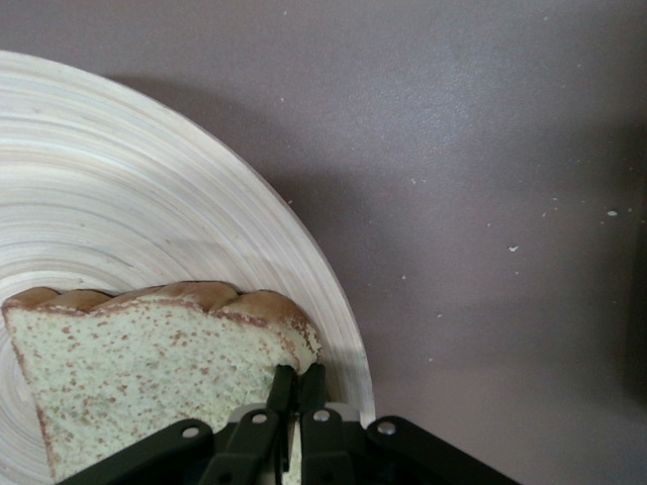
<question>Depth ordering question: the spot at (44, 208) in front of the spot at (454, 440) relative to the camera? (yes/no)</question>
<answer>yes</answer>
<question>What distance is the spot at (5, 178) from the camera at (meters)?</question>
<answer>0.16 meters</answer>
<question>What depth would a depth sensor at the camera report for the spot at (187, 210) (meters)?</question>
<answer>0.16 meters</answer>
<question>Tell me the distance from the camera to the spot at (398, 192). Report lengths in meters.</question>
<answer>0.18 meters</answer>
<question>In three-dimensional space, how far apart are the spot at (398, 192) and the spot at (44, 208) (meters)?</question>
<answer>0.16 meters</answer>
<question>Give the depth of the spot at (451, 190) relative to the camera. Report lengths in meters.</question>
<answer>0.18 meters</answer>
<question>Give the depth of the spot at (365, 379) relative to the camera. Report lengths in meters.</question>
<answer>0.16 meters</answer>
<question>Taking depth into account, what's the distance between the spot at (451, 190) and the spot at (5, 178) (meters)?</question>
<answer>0.20 meters</answer>
